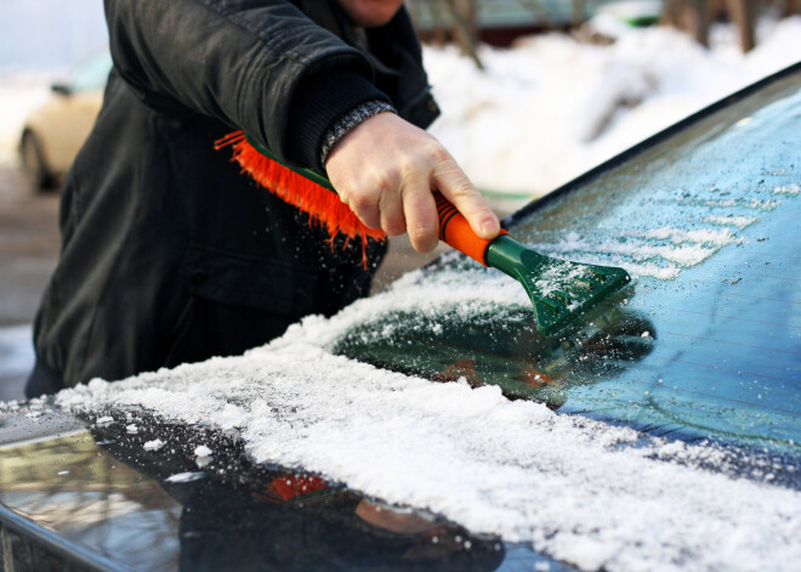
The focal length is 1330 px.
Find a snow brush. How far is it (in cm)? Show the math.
Position in the image: (503, 251)
Edge pixels: (215, 146), (604, 299)
Span in the image = sqrt((604 - 215)^2 + (299 - 146)^2) = 418 px
True span: about 40.4 cm
Distance from the camera = focal length * true span / span in the image = 1330 * 40.4 / 418 = 128.5 cm
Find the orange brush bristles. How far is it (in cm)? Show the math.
Position in the image: (300, 192)
Edge pixels: (221, 139), (385, 239)
Span in the image = sqrt((385 - 221)^2 + (239 - 139)^2) = 192 px
True span: about 21.6 cm
Distance from the camera = focal length * true span / span in the image = 1330 * 21.6 / 192 = 149.6 cm
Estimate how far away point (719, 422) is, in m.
1.12
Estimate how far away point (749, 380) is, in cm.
116.7
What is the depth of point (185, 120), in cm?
161.8
